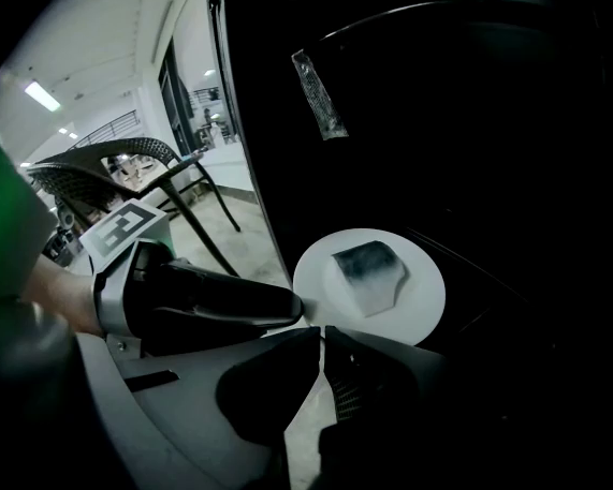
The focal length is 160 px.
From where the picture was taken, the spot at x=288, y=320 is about 113 mm away.
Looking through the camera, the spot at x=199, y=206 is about 1259 mm away.
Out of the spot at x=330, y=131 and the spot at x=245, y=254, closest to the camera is the spot at x=330, y=131.
